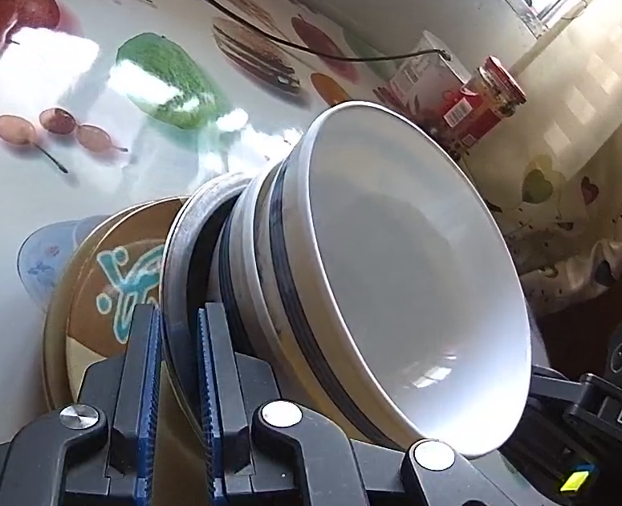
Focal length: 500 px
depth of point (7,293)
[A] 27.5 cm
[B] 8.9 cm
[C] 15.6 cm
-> [C]
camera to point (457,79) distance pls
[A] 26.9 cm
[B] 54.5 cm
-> [B]
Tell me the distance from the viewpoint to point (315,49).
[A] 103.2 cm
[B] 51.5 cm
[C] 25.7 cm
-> [B]
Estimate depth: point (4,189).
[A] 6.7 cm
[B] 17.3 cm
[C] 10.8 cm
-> [B]
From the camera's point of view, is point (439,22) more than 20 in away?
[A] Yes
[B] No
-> [A]
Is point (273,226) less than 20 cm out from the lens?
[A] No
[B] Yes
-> [B]
